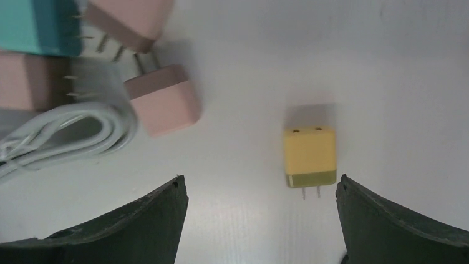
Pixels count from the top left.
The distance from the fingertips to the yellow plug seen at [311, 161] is 3 inches.
